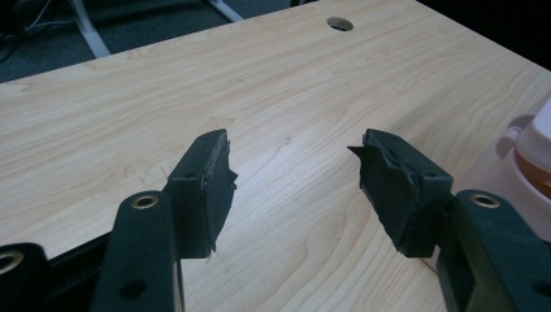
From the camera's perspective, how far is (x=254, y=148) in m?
0.31

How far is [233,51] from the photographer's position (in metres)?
0.41

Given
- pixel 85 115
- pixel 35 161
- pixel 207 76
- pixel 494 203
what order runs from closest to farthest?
pixel 494 203, pixel 35 161, pixel 85 115, pixel 207 76

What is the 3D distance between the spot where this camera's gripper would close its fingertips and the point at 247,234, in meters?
0.16

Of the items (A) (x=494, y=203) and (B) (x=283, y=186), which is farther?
(B) (x=283, y=186)

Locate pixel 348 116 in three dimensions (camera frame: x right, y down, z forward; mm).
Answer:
(93, -51, 361)

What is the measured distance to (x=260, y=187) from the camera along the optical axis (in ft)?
0.92

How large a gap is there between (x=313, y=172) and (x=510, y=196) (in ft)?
0.55

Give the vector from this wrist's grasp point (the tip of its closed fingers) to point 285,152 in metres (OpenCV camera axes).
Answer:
(0.006, 0.001, 0.203)

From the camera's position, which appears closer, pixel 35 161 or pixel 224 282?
pixel 224 282

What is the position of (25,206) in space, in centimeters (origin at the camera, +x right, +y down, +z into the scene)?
(-21.3, 4.2, 23.8)

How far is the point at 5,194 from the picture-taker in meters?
0.24

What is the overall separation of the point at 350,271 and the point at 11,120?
0.37 m

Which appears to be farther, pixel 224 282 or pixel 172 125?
pixel 172 125

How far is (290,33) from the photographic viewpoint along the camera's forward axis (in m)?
0.46

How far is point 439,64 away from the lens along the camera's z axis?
18.46 inches

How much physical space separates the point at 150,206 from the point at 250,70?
0.35 meters

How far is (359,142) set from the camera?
335 millimetres

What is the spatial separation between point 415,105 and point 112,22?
1712 millimetres

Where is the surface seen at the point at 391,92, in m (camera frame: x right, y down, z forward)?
(0.166, -0.091, 0.403)

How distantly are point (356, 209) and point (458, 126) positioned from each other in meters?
0.21

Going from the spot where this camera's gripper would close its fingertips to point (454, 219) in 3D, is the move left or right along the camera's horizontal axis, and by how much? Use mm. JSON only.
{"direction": "right", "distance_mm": 40}

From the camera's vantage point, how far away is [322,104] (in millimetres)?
368

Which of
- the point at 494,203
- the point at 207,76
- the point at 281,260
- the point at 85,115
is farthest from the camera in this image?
the point at 207,76

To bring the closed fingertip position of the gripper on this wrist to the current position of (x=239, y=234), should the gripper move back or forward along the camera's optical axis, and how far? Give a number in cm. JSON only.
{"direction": "forward", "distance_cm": 14.0}

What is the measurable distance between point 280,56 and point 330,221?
0.26m

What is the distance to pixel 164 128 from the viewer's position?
12.17 inches
